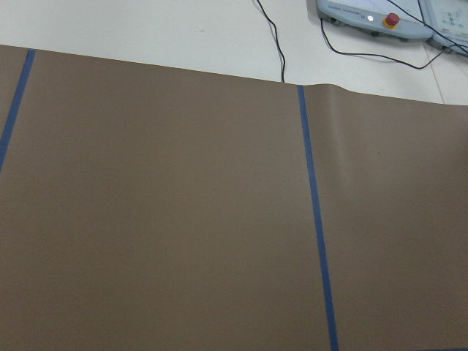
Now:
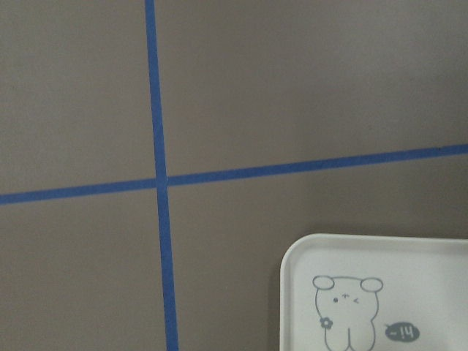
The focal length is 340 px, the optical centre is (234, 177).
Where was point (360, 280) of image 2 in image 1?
out of view
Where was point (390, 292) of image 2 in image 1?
out of view
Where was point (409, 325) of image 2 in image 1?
out of view
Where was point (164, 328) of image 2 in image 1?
out of view
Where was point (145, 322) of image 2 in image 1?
out of view
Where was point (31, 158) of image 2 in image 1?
out of view
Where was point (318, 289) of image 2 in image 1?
out of view
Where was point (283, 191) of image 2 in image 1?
out of view
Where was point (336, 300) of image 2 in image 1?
out of view
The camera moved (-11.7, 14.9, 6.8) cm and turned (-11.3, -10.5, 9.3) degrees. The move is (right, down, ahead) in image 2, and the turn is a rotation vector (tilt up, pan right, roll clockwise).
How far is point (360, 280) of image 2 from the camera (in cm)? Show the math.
Match in image 1: out of view, so can't triangulate
Depth ~ 29.5 cm
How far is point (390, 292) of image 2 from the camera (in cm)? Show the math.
Match in image 1: out of view, so can't triangulate
Depth ~ 29.3 cm
